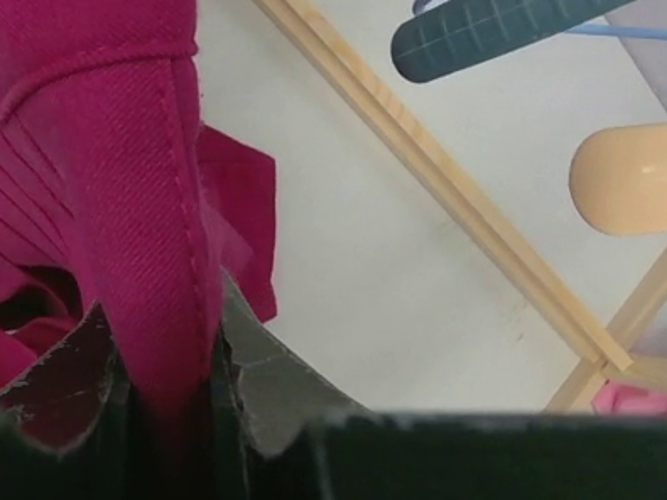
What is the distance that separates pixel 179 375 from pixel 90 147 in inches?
1.21

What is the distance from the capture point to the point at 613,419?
39 mm

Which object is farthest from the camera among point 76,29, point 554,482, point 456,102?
point 456,102

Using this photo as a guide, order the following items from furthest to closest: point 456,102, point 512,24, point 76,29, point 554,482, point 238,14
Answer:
point 456,102 → point 238,14 → point 512,24 → point 76,29 → point 554,482

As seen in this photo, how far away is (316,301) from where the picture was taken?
578 millimetres

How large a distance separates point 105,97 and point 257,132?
0.478m

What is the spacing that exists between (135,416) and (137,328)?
0.019m

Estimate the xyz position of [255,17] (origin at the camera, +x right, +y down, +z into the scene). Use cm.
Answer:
(-6.1, -18.1, 55.7)

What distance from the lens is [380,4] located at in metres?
0.602

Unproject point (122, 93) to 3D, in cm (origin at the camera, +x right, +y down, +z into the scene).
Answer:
(-2.6, -1.9, 8.6)

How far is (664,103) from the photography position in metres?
0.721

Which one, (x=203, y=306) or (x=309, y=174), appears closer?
(x=203, y=306)

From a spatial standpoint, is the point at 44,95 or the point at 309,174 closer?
the point at 44,95

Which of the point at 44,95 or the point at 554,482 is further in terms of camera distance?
the point at 44,95

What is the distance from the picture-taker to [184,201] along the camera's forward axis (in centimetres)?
9.0

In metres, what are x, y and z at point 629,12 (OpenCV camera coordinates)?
(0.249, -0.207, 0.678)

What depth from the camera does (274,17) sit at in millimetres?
557

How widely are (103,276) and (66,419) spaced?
2.4 cm

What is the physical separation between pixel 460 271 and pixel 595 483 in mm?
601

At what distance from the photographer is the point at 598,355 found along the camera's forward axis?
2.175 feet

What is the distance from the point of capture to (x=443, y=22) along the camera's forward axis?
171 millimetres

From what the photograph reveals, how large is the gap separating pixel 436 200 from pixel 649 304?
214mm

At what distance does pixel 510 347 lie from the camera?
65.2cm
